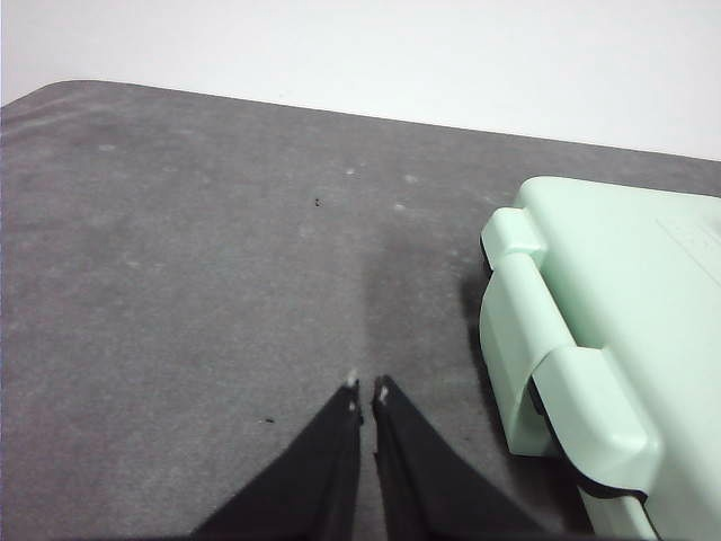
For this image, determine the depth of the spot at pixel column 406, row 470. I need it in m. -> 0.080 meters
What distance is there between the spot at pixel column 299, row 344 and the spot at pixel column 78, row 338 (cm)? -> 12.0 centimeters
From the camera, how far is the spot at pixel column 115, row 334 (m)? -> 0.289 meters
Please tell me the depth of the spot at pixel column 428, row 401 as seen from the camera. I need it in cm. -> 27.9 centimeters
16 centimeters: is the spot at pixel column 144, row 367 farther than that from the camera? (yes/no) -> yes
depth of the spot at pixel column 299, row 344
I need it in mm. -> 302 millimeters
